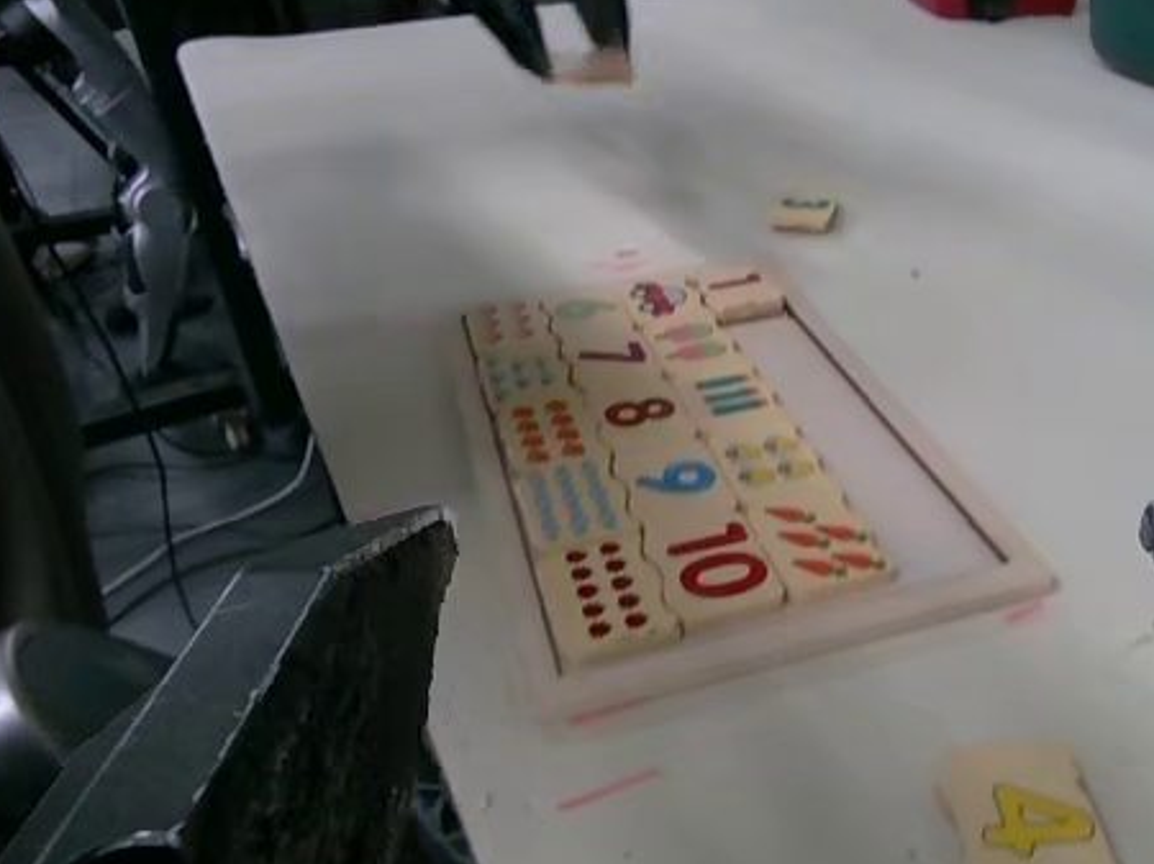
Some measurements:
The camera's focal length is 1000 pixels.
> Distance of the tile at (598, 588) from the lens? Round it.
10 inches
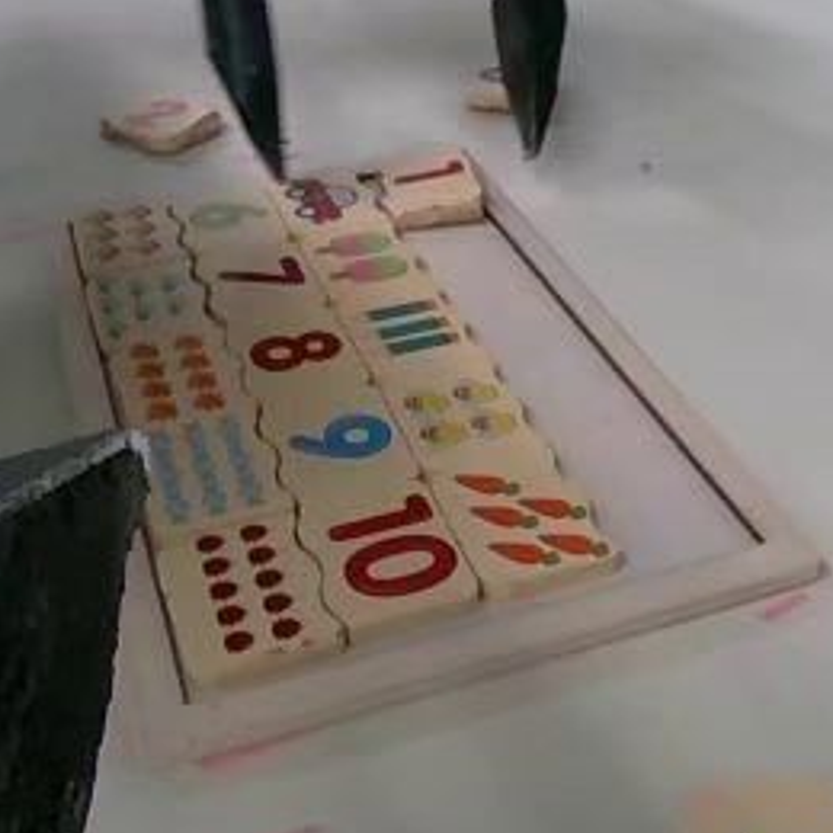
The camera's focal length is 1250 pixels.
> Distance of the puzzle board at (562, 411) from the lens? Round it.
11 inches
